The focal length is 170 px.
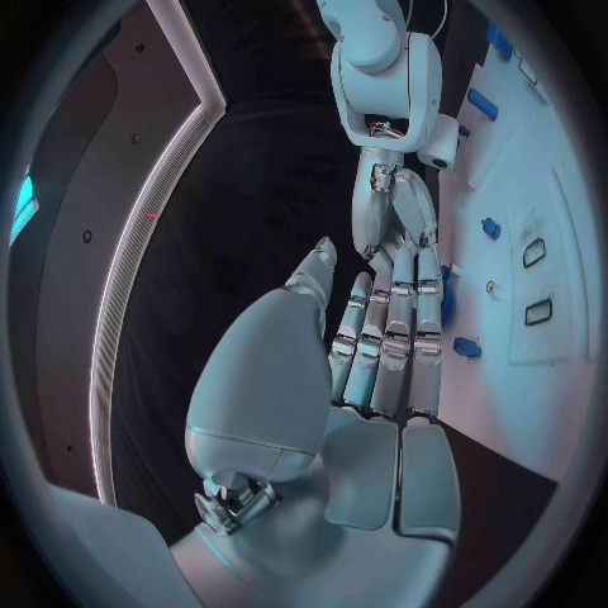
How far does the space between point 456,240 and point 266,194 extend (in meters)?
0.77

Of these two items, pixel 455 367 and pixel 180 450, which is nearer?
pixel 455 367

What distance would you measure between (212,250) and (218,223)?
120mm

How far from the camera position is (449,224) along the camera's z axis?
210mm

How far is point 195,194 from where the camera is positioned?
33.99 inches

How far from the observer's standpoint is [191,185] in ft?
2.94

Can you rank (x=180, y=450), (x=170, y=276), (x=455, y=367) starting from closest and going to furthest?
(x=455, y=367) < (x=180, y=450) < (x=170, y=276)

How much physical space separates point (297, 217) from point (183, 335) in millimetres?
690

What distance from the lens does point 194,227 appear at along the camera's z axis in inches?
31.64

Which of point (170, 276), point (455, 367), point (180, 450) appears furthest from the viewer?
point (170, 276)

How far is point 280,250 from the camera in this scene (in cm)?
67.1

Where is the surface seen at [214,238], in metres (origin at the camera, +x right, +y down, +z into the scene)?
(-0.458, -0.260, 0.752)

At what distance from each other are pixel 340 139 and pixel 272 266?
0.64m

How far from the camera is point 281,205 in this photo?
2.323ft

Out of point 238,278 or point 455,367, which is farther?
point 238,278

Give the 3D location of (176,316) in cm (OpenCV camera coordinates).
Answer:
(-66.1, 4.7, 71.9)

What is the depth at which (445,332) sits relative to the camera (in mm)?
176

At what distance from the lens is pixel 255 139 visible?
0.85m

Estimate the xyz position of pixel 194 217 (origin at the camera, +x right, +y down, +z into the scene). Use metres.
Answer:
(-0.656, -0.406, 0.821)

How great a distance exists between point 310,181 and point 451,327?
0.73m

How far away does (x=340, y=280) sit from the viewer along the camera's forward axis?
60.9 cm

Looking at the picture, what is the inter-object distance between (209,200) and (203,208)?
0.05 m
